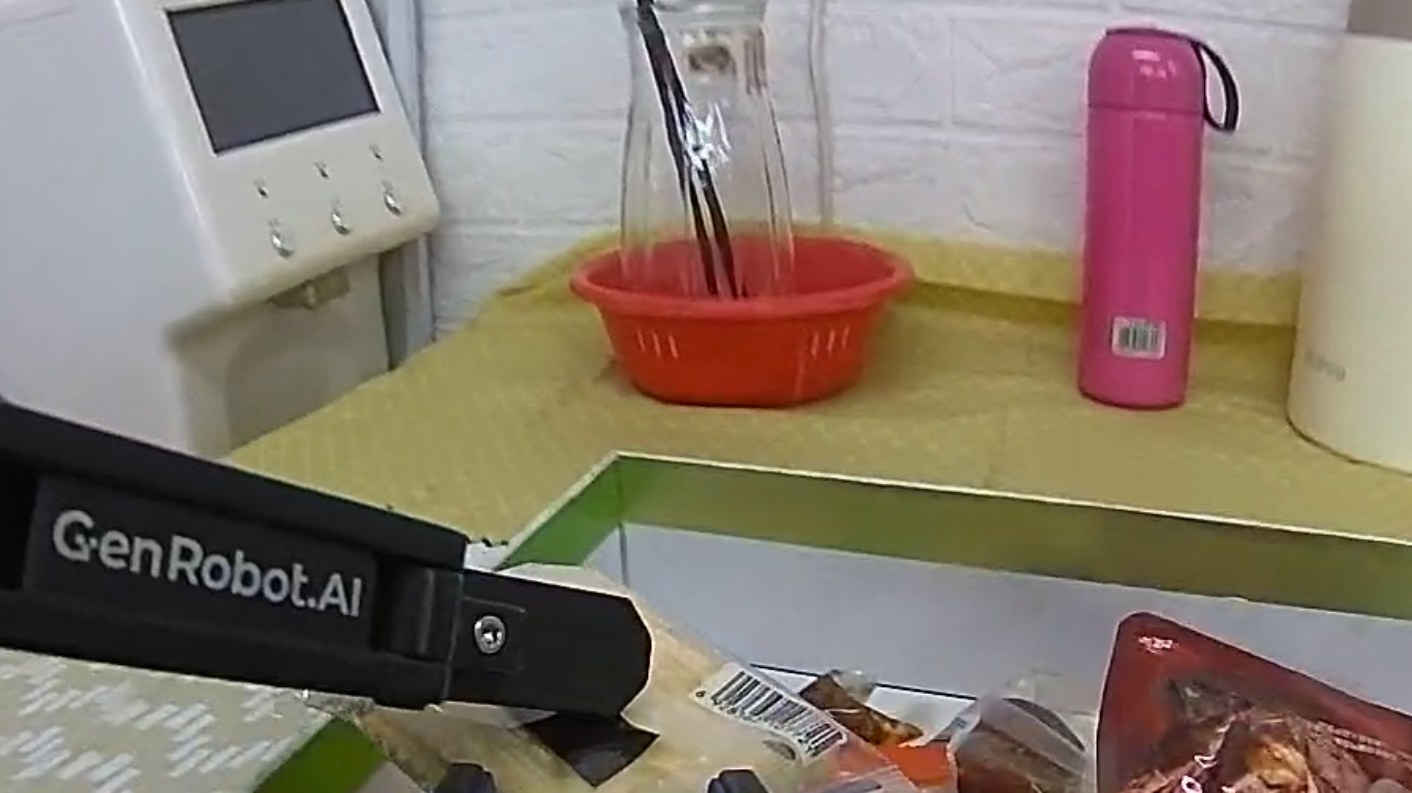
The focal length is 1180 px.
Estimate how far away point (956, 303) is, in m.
0.667
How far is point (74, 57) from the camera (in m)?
0.611
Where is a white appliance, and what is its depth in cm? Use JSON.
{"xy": [145, 183], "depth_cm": 62.4}
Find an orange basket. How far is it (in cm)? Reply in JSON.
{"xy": [795, 346], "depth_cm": 56.7}
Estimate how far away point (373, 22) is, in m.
0.756
